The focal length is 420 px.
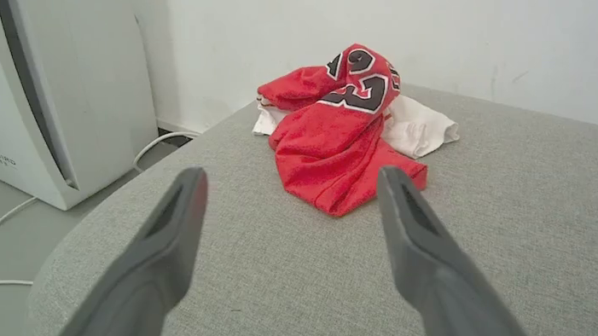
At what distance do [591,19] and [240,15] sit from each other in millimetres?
647

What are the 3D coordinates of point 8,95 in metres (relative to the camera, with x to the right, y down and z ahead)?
(-0.543, -0.134, 0.775)

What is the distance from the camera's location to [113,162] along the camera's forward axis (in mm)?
1027

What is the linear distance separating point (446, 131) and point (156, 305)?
1.295 feet

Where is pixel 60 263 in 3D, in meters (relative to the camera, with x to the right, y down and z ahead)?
(-0.198, 0.080, 0.352)

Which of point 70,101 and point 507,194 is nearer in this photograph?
point 507,194

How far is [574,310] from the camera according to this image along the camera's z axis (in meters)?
0.259

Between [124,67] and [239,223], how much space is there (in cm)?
80.1

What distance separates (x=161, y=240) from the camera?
3.23 inches

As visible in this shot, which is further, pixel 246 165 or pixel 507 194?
pixel 246 165

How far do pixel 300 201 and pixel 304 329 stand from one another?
0.375ft

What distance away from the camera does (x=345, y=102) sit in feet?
1.249

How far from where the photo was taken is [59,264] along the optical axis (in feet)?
1.159

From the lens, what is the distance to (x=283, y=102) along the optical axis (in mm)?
441

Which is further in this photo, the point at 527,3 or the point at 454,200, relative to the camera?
the point at 527,3

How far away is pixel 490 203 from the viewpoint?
1.117ft

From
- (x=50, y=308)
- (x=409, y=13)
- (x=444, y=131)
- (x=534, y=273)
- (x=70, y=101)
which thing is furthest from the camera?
(x=70, y=101)

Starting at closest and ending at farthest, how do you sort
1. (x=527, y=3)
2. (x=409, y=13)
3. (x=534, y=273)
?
(x=534, y=273) < (x=527, y=3) < (x=409, y=13)

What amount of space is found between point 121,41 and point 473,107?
2.638 feet

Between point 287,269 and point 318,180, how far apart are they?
0.089 meters

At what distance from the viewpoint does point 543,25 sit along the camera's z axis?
0.620 meters

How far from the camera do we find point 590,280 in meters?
0.274

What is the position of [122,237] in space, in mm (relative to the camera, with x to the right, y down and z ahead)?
(-145, 57, 349)
